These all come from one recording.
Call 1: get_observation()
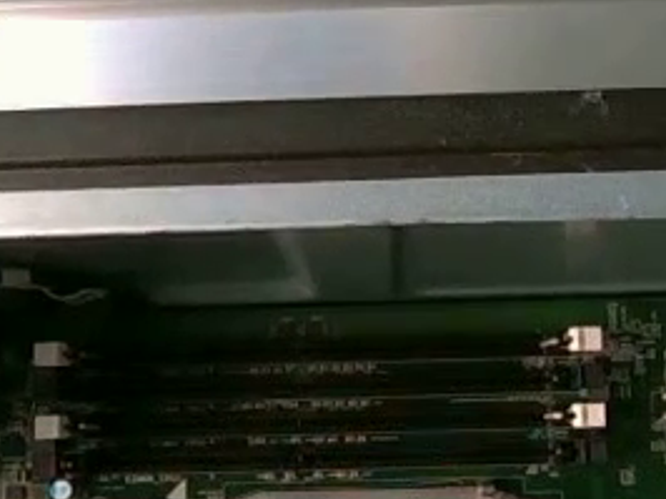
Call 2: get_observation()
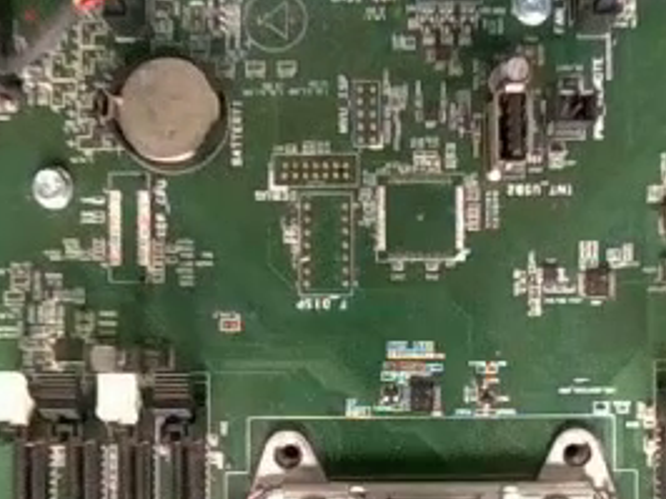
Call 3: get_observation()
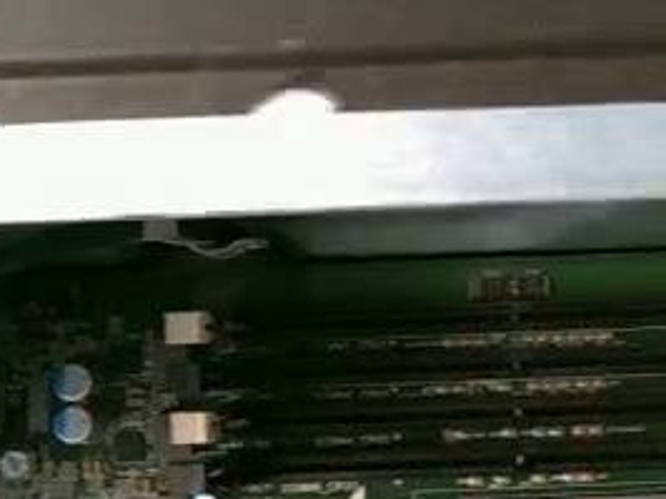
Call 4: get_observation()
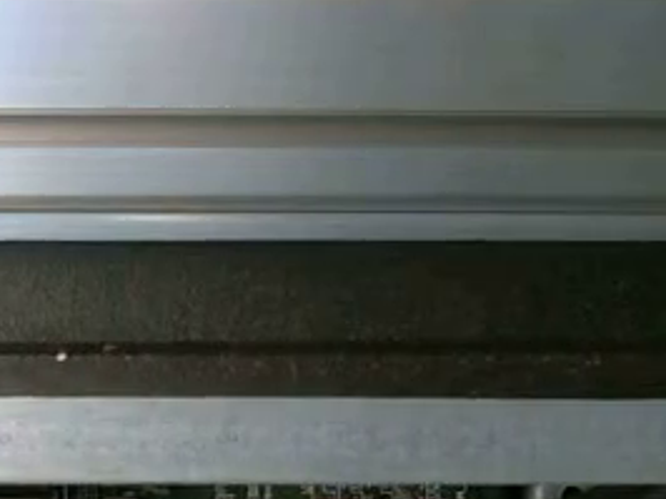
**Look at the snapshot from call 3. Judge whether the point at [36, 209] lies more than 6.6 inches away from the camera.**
No

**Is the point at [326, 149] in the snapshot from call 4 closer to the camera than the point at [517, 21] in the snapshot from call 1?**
Yes

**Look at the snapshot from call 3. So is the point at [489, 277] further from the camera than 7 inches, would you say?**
Yes

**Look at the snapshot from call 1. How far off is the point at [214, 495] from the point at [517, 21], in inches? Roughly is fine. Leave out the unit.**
7

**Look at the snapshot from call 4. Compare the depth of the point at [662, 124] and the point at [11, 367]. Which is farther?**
point at [662, 124]

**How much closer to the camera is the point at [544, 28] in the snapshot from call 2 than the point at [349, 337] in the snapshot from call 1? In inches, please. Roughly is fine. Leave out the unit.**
4

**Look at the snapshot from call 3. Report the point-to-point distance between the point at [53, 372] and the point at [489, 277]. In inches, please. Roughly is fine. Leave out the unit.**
4

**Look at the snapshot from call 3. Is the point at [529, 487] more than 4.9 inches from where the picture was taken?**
Yes

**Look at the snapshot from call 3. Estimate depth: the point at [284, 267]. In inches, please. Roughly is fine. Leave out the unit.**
9

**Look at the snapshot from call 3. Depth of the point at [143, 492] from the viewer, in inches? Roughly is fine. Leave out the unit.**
8

